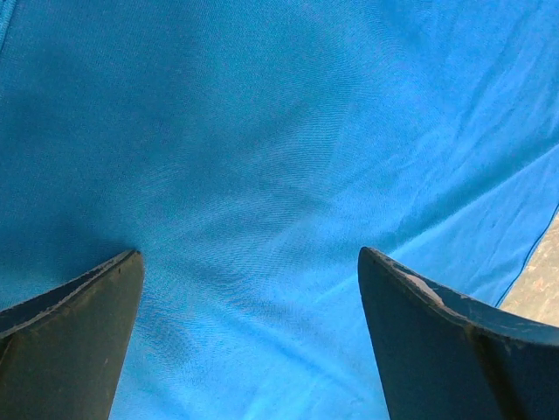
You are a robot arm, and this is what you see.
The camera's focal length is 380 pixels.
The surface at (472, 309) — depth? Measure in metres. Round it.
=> 0.09 metres
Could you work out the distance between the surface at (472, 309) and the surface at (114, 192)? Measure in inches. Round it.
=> 5 inches
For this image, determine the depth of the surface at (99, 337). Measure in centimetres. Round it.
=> 10 centimetres
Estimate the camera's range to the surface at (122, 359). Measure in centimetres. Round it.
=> 12 centimetres
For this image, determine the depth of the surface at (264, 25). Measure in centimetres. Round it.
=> 14 centimetres
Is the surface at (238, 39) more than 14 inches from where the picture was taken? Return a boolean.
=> false
